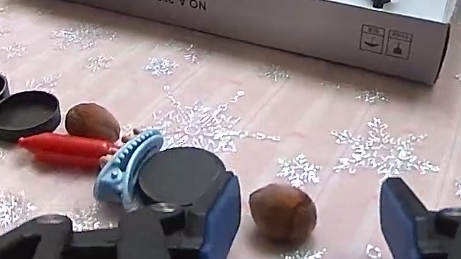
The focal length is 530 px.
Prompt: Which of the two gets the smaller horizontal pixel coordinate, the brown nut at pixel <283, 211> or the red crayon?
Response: The red crayon.

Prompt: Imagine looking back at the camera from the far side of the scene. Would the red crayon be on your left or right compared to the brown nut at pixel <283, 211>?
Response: Right.

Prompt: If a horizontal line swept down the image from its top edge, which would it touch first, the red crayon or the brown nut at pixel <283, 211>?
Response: The red crayon.

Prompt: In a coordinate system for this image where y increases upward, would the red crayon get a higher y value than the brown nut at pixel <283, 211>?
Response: Yes.

